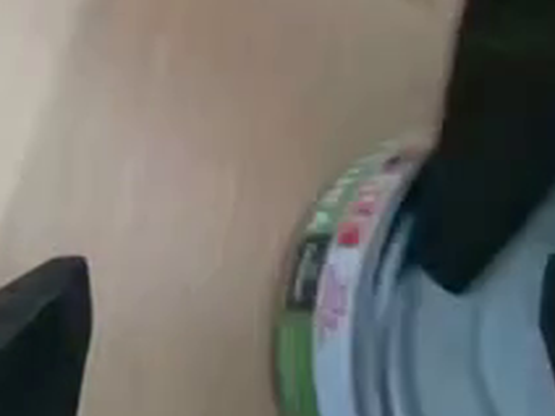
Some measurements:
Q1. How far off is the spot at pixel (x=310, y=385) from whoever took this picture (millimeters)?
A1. About 145 mm

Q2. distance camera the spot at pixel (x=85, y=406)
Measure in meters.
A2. About 0.145 m

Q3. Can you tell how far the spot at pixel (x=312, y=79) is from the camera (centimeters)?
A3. About 17.1 cm

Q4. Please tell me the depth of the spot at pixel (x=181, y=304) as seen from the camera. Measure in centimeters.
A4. About 15.4 cm

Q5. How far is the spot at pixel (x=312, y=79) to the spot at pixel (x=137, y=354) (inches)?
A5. About 2.5 in

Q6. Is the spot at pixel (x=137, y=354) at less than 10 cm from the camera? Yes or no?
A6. No

